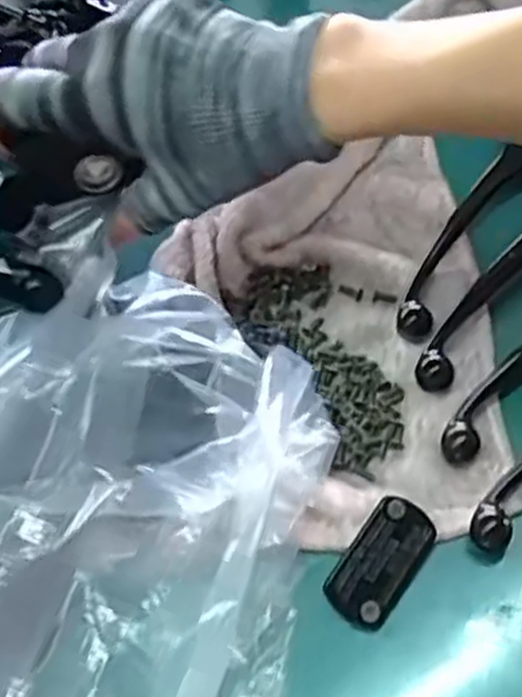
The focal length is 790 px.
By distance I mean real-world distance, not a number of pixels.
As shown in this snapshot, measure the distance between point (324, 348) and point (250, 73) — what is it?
15.3 cm

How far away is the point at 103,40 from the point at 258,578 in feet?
0.715

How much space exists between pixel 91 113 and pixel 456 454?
208 millimetres

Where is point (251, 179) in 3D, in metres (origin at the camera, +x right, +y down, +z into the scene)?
(-0.003, -0.067, 0.310)

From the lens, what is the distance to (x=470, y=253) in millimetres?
411

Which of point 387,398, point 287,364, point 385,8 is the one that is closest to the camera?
point 287,364

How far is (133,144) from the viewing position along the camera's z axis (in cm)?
30.5

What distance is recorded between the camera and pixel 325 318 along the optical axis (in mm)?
406

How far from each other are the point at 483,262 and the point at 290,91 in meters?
0.173

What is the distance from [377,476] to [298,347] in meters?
0.078

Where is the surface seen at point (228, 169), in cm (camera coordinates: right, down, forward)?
(-1.2, -7.0, 30.7)

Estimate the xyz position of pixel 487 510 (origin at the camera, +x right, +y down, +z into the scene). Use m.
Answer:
(0.096, 0.069, 0.331)

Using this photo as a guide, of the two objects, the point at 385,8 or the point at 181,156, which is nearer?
the point at 181,156

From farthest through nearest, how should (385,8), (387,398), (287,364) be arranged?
(385,8), (387,398), (287,364)

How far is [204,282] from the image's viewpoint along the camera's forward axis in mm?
409

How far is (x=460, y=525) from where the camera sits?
342 mm

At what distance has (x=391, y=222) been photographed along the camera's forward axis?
431mm

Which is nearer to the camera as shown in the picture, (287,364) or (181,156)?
(181,156)

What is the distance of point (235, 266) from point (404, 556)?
0.173 metres

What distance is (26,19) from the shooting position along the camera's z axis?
498mm

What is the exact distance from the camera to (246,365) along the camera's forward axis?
1.129 feet

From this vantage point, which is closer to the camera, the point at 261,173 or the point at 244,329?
the point at 261,173

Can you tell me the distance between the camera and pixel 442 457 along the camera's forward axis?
35.7 cm
